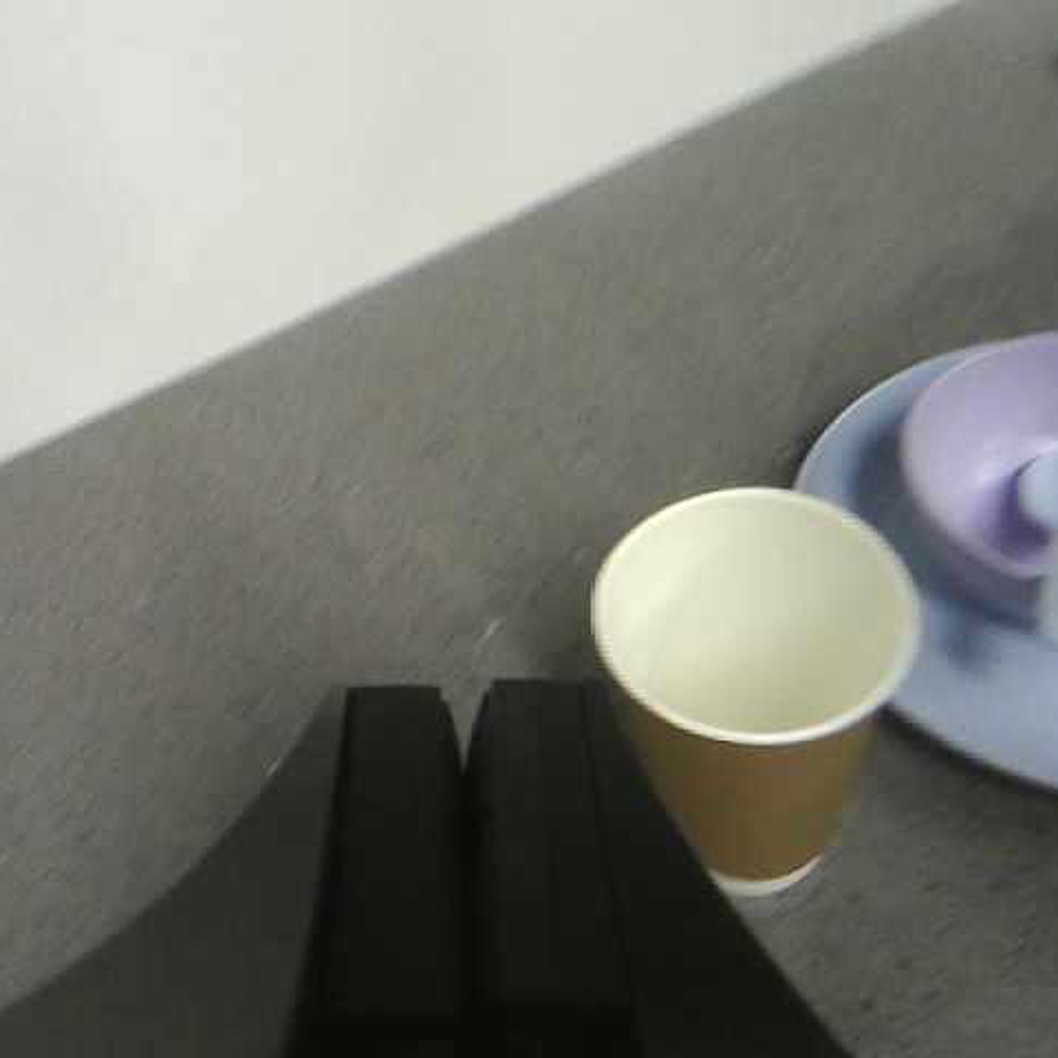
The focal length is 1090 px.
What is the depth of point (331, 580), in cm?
52.1
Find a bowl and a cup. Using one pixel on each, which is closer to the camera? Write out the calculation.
Bowl: pixel (975, 441), depth ≈ 47.5 cm
Cup: pixel (754, 664), depth ≈ 36.0 cm
Comparison: 36.0 < 47.5
Closer: cup
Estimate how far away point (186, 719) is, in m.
0.48
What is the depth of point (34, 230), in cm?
56.0
